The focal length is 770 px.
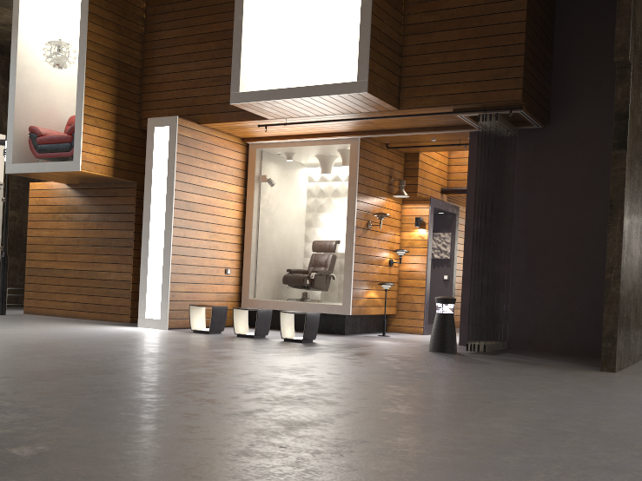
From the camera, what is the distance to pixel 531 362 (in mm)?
8640

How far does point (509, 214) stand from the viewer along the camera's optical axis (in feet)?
33.5

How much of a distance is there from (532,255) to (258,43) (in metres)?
4.68

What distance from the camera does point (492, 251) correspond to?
9.58 metres

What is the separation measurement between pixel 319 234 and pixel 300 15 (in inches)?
157

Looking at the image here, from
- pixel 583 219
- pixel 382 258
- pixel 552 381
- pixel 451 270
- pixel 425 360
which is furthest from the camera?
pixel 451 270

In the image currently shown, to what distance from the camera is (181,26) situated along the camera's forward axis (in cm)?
1195

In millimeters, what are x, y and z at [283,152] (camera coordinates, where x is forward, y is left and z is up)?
(12865, 617, 1453)

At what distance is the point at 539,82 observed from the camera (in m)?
9.95

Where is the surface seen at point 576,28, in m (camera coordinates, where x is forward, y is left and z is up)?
(10.39, -3.39, 2.81)

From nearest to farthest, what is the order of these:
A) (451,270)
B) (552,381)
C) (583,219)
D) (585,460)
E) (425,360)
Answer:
(585,460) < (552,381) < (425,360) < (583,219) < (451,270)

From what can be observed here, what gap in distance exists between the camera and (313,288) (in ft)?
42.1

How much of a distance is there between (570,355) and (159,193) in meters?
6.17

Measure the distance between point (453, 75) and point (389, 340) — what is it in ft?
12.5

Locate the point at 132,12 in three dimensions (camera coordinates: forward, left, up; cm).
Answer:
(1210, 289, 349)

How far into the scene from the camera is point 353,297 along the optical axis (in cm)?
1165

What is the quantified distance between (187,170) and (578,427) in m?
8.06

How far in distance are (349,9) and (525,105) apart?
3.35 m

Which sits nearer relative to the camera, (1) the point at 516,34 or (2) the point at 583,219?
(1) the point at 516,34

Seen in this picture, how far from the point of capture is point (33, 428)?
3685 mm

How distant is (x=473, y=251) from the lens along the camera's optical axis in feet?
31.7

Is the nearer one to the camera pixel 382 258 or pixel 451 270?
pixel 382 258

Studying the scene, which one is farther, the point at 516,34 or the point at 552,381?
the point at 516,34
